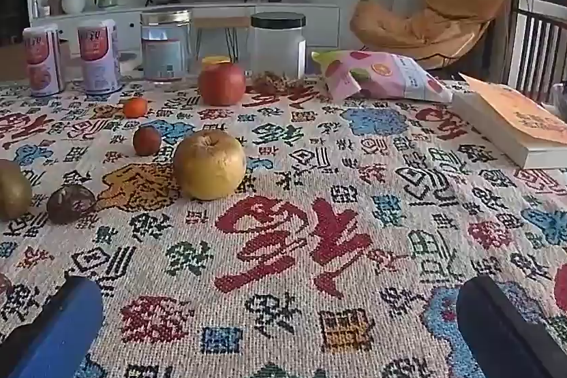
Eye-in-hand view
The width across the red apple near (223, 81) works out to 7 cm.
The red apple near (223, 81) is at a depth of 57 cm.
